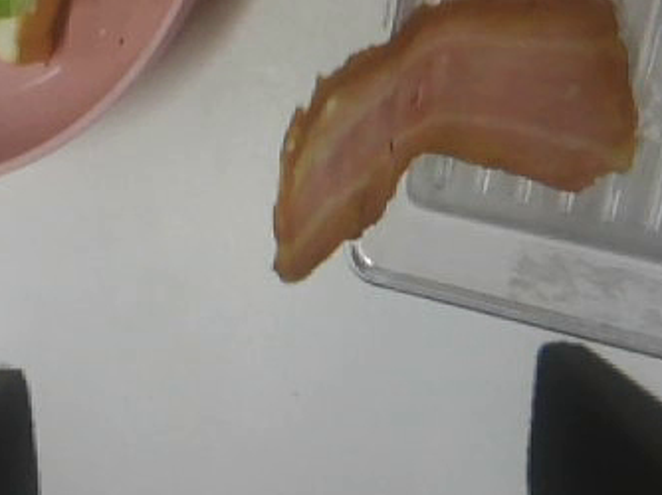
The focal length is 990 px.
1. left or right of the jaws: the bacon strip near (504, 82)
right
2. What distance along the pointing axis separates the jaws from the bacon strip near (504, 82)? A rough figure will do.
14 cm
